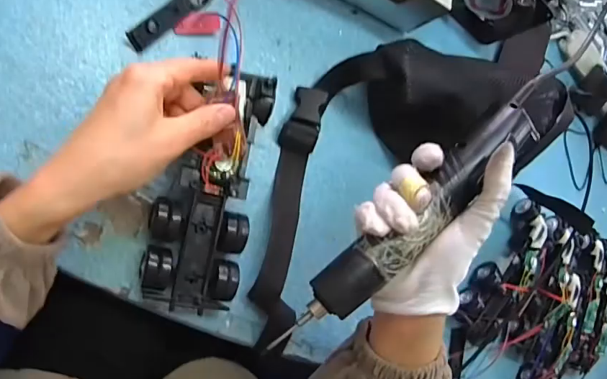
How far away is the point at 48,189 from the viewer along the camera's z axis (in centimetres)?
20.8

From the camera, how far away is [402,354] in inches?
11.78

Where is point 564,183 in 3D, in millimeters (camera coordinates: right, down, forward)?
(397, 0, 591)

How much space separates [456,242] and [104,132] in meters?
0.22

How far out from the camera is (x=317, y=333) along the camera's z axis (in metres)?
0.39

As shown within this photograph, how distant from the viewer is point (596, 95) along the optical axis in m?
0.55

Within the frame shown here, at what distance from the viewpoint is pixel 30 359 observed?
33.8 cm

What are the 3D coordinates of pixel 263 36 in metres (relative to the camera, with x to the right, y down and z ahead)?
(-0.034, -0.137, 0.379)

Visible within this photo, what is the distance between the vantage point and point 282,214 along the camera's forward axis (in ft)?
1.19

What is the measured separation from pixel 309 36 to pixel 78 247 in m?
0.28

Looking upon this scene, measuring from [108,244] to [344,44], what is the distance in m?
0.28

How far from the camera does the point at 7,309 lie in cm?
21.4

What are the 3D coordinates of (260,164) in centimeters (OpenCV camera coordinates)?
(-3.7, -2.1, 37.6)

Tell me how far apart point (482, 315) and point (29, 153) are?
0.47 m

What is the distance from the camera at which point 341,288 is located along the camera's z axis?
268mm

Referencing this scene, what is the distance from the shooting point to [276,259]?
0.34 meters
